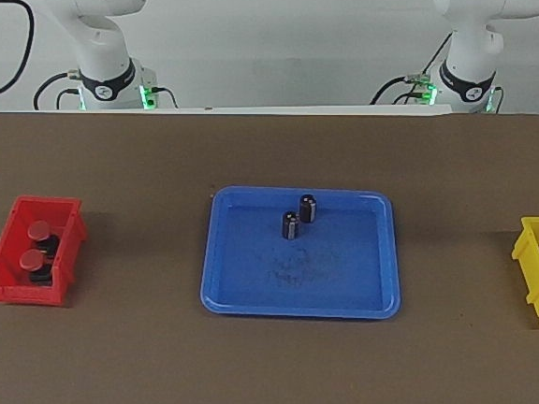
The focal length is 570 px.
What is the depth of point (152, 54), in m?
1.854
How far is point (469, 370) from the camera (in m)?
0.919
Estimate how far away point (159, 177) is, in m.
1.137
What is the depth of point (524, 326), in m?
0.957
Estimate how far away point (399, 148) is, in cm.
119.7
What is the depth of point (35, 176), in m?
1.133
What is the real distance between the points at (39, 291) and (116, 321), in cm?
13.3
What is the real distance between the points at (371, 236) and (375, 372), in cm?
26.2
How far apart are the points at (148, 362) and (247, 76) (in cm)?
126.7
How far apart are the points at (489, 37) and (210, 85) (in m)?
1.026
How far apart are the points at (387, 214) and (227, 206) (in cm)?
30.0
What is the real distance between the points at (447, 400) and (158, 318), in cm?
48.4
